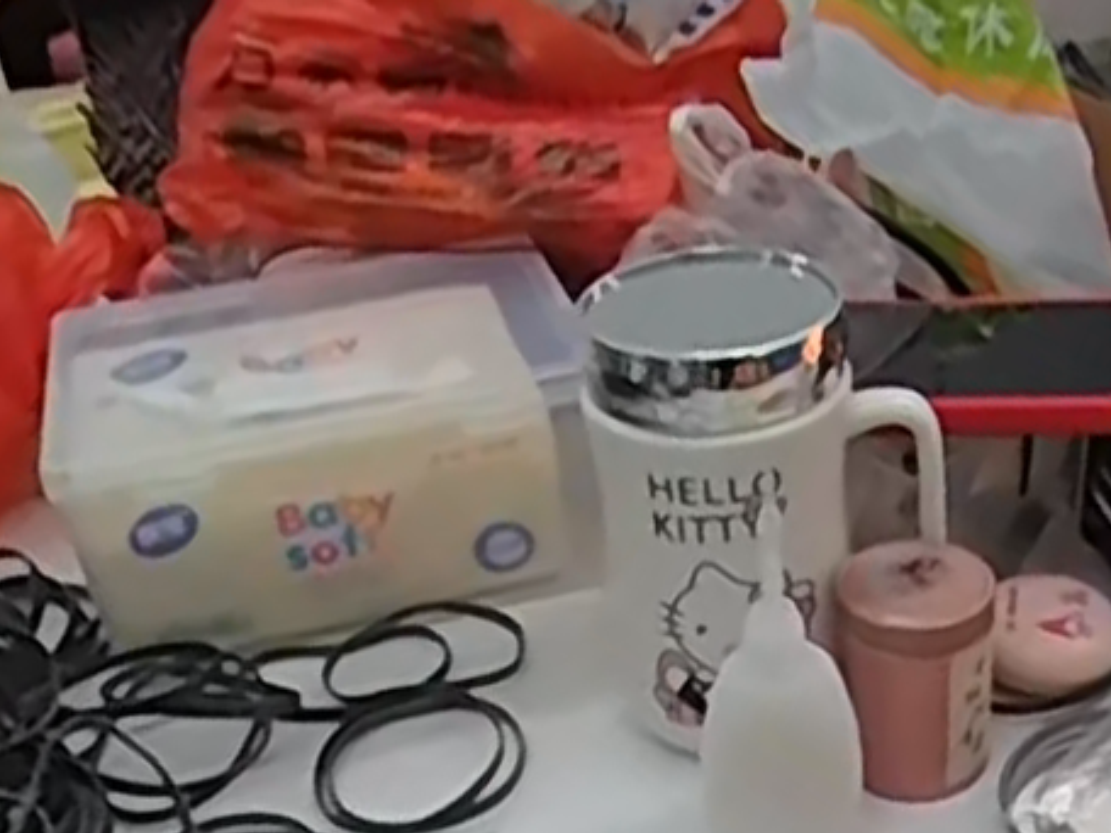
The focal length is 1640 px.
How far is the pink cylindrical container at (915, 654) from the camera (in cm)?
48.0
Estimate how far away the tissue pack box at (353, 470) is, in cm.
60.6
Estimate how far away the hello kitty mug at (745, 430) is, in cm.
48.4
